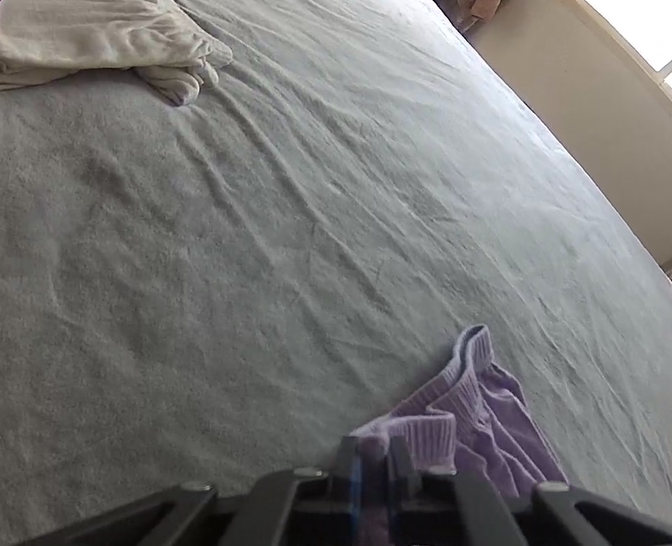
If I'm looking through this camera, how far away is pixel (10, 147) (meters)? 0.195 m
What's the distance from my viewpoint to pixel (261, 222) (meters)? 0.275 m
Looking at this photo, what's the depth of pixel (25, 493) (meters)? 0.121 m
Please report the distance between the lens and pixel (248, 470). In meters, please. 0.174 m
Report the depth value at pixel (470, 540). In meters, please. 0.072 m
